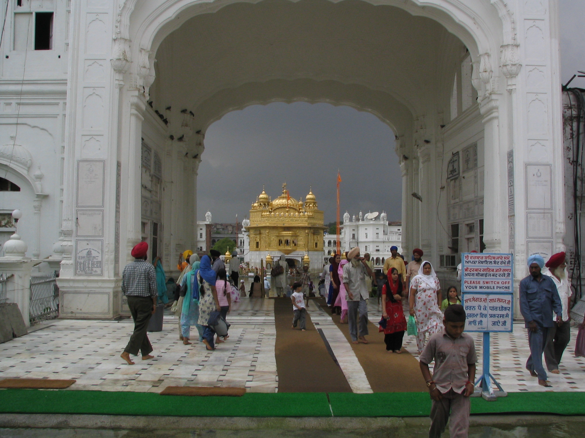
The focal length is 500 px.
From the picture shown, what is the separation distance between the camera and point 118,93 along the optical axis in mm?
10398

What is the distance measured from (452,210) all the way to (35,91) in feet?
38.6

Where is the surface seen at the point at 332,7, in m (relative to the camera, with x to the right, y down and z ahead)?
(1.24, -6.65, 15.74)

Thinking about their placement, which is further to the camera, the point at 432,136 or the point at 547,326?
the point at 432,136

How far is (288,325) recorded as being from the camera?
9.65m

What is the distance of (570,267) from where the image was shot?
1155 centimetres

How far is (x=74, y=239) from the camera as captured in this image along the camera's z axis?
32.9 ft

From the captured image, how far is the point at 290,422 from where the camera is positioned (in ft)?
14.1

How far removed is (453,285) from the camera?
14.3 metres

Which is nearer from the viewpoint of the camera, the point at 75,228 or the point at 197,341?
the point at 197,341

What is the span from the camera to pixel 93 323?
30.7 feet

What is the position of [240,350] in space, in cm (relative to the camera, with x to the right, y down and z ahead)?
(-73, 187, 715)

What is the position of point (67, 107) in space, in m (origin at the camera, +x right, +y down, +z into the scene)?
(-4.67, -2.33, 10.44)

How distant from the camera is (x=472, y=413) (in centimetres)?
446

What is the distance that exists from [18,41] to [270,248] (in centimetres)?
3939

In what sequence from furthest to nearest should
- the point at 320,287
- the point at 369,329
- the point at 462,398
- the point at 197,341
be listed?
the point at 320,287, the point at 369,329, the point at 197,341, the point at 462,398

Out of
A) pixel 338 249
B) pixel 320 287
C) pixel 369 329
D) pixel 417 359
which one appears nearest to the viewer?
pixel 417 359

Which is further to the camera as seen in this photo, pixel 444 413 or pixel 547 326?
pixel 547 326

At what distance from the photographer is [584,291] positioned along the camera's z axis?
1152 cm

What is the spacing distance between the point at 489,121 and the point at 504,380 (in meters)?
6.71

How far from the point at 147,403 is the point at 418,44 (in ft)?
49.1

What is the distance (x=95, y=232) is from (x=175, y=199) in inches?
259

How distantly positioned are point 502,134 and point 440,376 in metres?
8.23
